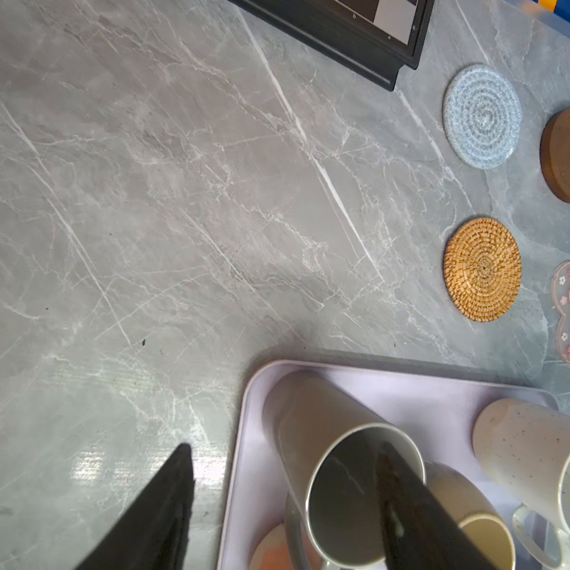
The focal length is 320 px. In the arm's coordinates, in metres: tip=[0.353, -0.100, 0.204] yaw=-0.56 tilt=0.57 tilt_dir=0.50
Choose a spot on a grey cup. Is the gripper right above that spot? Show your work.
Grey cup: at (314, 419)
Spot straight below the gripper: (220, 347)
Error right in the picture: about 0.055 m
Error up in the picture: about -0.034 m
Picture right, in the arm's axes = (cos(yaw), sin(yaw)) = (cos(-0.56), sin(-0.56)) = (0.847, -0.531)
Picture up, in the arm's axes = (-sin(yaw), cos(yaw)) = (0.531, 0.847)
Move = error right * picture right + error up * picture up = 0.055 * (0.847, -0.531) + (-0.034) * (0.531, 0.847) = (0.029, -0.058) m
New position = tip + move = (0.353, -0.100) + (0.029, -0.058) = (0.382, -0.158) m
Length of the move = sqrt(0.029^2 + (-0.058)^2) = 0.065 m
Lined up (within 0.02 m)? 0.065 >= 0.02, so no
